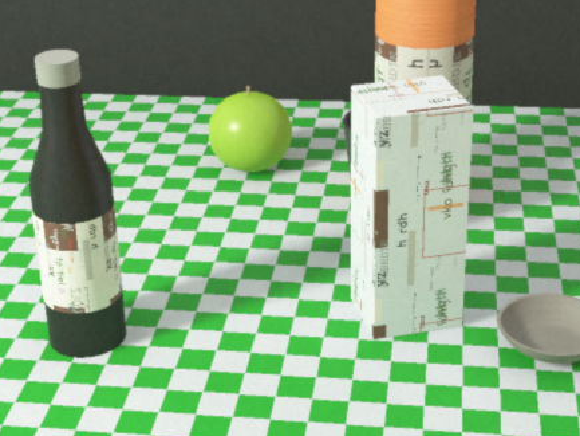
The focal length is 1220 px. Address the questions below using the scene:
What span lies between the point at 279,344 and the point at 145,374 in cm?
10.6

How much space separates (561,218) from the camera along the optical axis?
110.9 cm

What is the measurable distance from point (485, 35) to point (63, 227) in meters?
0.682

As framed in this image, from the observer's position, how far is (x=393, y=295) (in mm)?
925

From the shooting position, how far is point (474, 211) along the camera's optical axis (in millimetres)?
1124

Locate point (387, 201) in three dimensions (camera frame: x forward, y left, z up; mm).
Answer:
(886, -71, 12)

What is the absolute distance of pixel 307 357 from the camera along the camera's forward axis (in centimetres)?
92.1

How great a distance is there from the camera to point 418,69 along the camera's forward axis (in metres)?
1.070

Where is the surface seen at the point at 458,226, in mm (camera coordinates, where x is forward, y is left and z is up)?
(911, -126, -6)

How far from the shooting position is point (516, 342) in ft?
2.938

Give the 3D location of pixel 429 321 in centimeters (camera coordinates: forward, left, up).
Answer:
(94.4, -10.8, -8.0)

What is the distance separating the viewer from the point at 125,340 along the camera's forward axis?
3.107ft

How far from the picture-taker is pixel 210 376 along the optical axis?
2.961 ft

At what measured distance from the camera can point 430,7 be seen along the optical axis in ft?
3.422
